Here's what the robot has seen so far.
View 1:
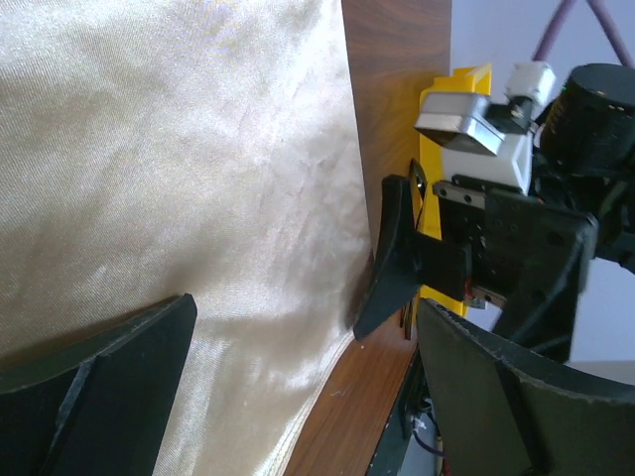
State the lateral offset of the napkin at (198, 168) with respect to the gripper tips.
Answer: 4.1 cm to the left
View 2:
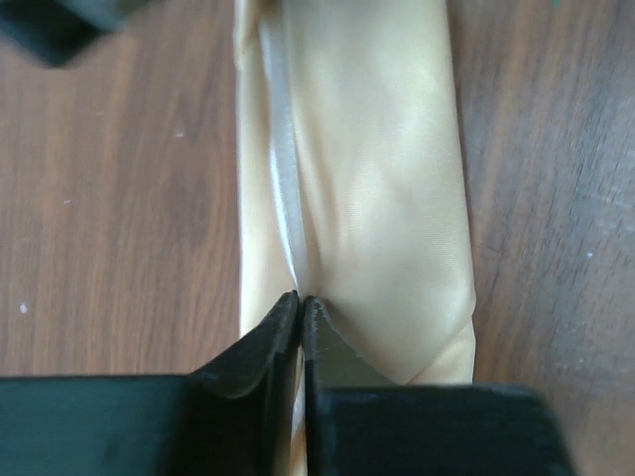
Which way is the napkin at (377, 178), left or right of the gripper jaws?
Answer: Right
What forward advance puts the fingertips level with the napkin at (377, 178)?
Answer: About 3.5 cm
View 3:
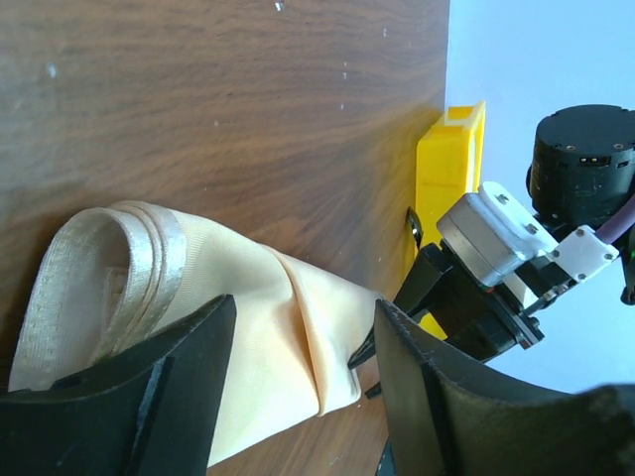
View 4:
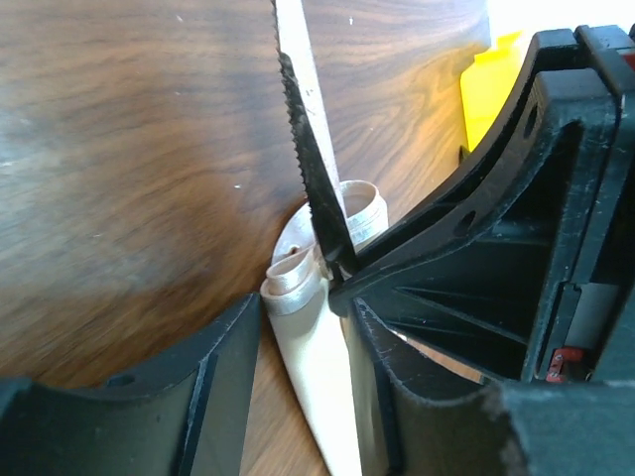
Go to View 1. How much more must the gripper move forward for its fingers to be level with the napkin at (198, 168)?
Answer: About 4.3 cm
